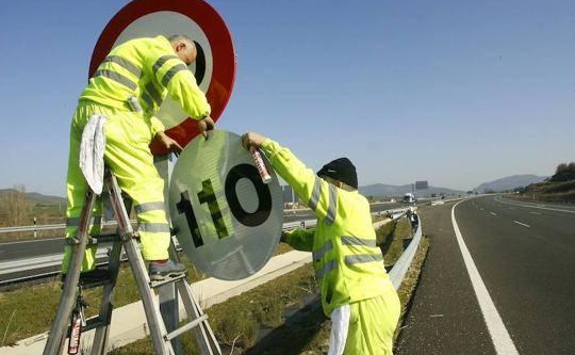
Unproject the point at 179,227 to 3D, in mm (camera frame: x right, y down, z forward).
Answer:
(-675, 312, 2712)

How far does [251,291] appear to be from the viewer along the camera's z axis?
27.1ft

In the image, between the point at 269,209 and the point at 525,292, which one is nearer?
the point at 269,209

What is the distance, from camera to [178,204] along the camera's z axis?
2.72 meters

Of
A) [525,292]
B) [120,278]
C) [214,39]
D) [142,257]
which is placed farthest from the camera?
[120,278]

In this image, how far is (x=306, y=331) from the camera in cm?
527

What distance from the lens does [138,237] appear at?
2191 mm

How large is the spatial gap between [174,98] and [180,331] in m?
1.18

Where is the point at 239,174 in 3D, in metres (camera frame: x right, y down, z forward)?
(-0.29, -0.02, 2.59)

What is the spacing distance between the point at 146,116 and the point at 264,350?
330cm

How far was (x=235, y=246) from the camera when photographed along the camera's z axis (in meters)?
2.52

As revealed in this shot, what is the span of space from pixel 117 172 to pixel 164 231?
15.2 inches

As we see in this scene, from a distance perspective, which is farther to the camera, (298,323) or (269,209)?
(298,323)

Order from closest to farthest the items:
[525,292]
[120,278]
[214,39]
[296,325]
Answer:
1. [214,39]
2. [296,325]
3. [525,292]
4. [120,278]

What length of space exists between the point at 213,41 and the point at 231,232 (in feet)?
3.75

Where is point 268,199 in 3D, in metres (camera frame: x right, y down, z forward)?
(-0.11, 0.13, 2.51)

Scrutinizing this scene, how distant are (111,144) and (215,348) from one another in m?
1.23

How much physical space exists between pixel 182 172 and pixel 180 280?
67 centimetres

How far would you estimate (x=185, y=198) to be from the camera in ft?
8.78

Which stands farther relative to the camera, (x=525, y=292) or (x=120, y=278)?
(x=120, y=278)

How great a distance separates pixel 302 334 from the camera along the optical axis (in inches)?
203

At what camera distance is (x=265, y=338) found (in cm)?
529

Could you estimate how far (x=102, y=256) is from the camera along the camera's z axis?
9.32 meters
